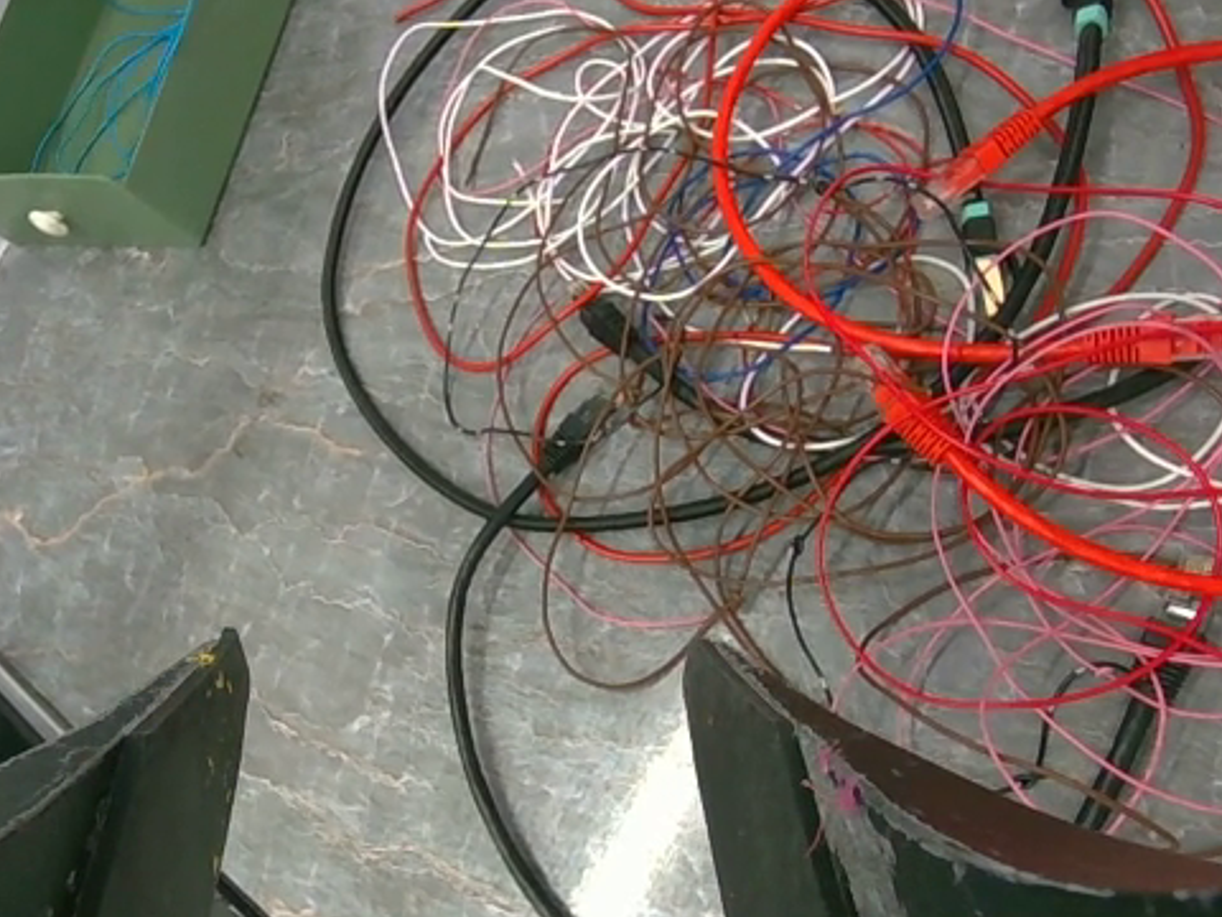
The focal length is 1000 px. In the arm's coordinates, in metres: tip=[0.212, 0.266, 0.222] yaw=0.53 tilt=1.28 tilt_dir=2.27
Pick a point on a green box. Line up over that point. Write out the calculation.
Green box: at (159, 194)
Spot straight below the gripper: (782, 794)
Offset right in the image ≈ -0.265 m
Offset up in the image ≈ 0.306 m
Image right, in the arm's axes = (cos(yaw), sin(yaw)) = (cos(0.53), sin(0.53)) = (0.863, 0.506)
Image up, in the arm's axes = (-sin(yaw), cos(yaw)) = (-0.506, 0.863)
Move = offset right · image right + offset up · image up = -0.265 · (0.863, 0.506) + 0.306 · (-0.506, 0.863) = (-0.384, 0.130) m
Target = tip + move = (0.212, 0.266) + (-0.384, 0.130) = (-0.172, 0.396) m
Length of the move = √((-0.384)² + 0.130²) = 0.405 m
Lined up before moving (within 0.02 m)? 0.405 ≥ 0.02, so no
